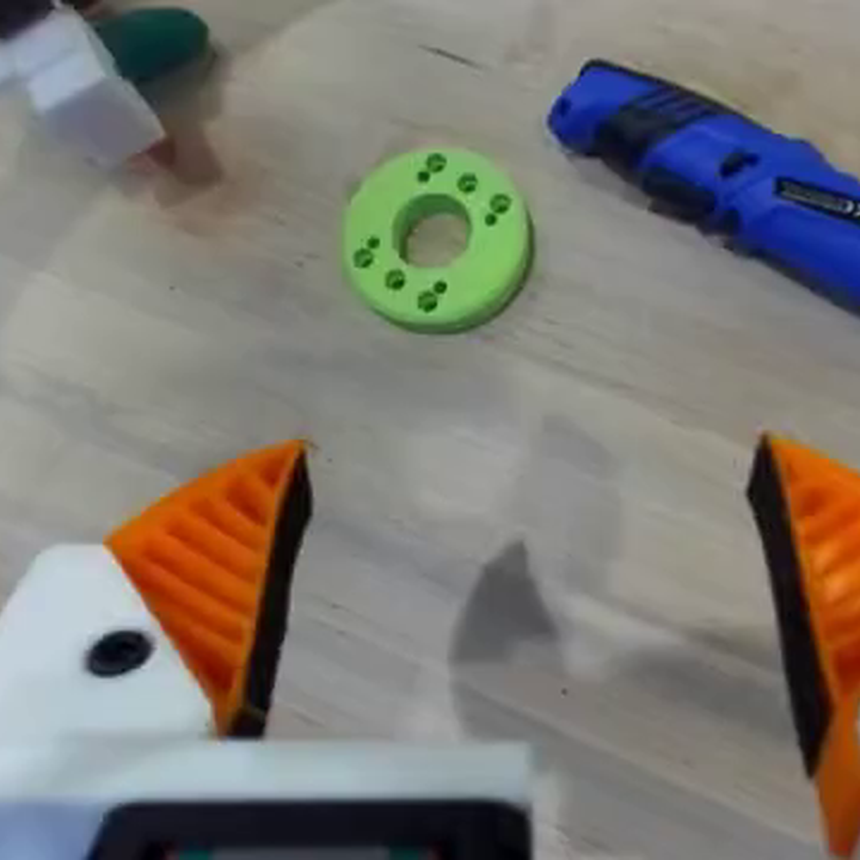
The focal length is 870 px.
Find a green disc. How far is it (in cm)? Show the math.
Location: (447, 297)
Endpoints: (342, 240), (529, 240)
Span in pixels = 529 - 342 = 187 px
Physical span ~ 8.8 cm
Depth = focal length * physical span / span in pixels = 870 * 8.8 / 187 = 40.9 cm
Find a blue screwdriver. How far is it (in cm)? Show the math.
Location: (734, 177)
Endpoints: (769, 262), (824, 155)
Span in pixels = sqrt((824 - 769)**2 + (262 - 155)**2) = 120 px
Physical span ~ 5.1 cm
Depth = focal length * physical span / span in pixels = 870 * 5.1 / 120 = 37.0 cm
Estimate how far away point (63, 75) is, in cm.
34.1
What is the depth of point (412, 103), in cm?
44.8
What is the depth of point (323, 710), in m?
0.388
